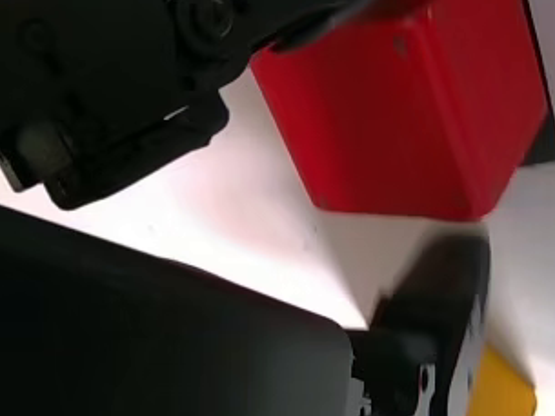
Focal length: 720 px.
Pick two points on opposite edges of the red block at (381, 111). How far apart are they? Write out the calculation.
Physical size ≈ 6.0 cm
Endpoints: (291, 152), (532, 43)
Size in pixels = √((532 - 291)² + (152 - 43)²) = 265 px
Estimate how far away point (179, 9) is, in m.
0.093
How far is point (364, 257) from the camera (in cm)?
25.9
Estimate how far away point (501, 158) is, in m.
0.153
